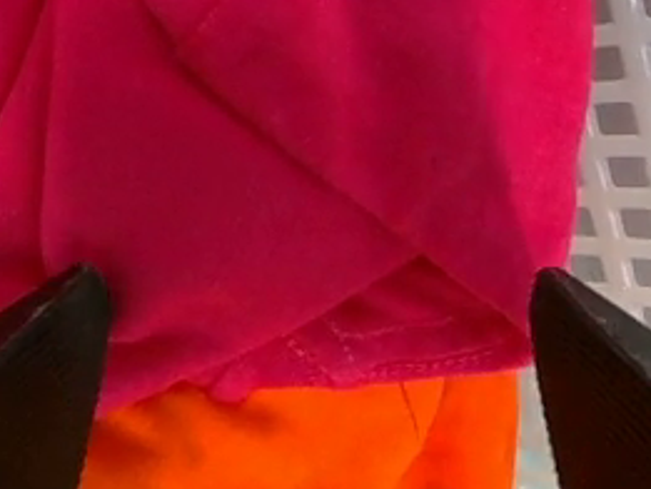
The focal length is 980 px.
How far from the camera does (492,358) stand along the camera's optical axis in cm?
16.6

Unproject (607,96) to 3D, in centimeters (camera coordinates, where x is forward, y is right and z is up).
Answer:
(17.0, 4.9, 2.6)

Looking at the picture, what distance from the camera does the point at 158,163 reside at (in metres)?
0.135

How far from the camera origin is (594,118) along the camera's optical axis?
0.174 meters

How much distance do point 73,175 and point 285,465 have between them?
7.1 cm

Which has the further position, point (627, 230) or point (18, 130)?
point (627, 230)

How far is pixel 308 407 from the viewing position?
178 mm

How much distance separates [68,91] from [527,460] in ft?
0.460

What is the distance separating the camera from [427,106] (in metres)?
0.138

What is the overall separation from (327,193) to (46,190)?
0.130 ft

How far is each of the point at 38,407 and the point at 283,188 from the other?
0.050m

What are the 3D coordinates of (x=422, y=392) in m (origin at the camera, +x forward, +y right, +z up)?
(0.185, 0.018, -0.027)

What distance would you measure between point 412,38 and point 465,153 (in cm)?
1.9

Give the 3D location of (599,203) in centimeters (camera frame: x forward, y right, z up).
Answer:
(18.2, 5.1, 0.8)

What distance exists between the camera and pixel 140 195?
13.5cm

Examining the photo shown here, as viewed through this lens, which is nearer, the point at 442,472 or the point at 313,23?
the point at 313,23

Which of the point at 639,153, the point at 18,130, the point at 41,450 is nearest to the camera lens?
the point at 41,450

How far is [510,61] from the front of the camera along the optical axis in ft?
0.458

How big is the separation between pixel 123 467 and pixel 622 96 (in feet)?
0.345

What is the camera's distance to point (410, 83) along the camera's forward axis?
136 millimetres

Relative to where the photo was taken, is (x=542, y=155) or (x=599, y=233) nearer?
(x=542, y=155)

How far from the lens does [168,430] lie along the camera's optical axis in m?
0.167

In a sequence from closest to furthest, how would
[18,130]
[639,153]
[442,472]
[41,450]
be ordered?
[41,450] < [18,130] < [639,153] < [442,472]
